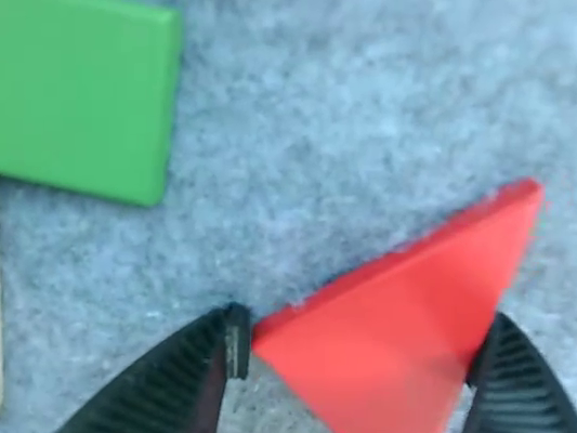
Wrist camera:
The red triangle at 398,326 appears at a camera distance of 4 inches.
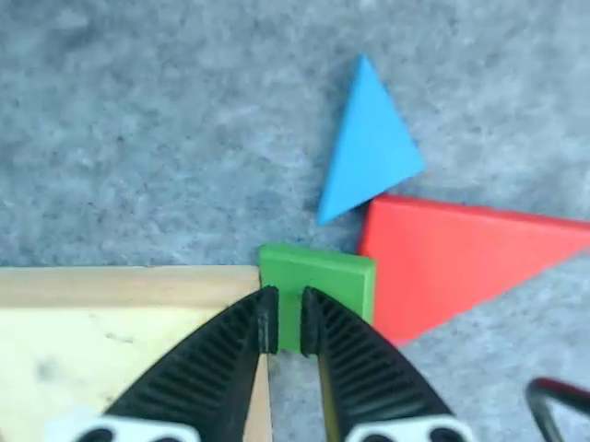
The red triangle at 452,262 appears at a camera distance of 5 inches.
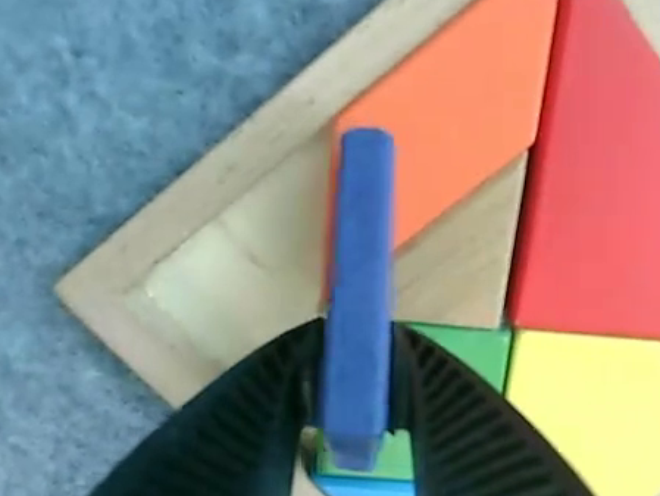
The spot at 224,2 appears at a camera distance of 5 inches.
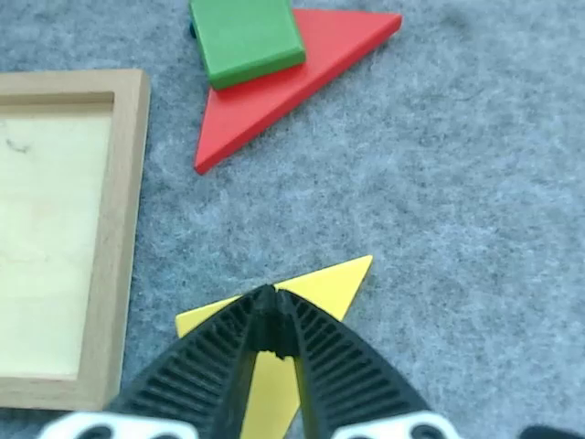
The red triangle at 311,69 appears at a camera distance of 6 inches.
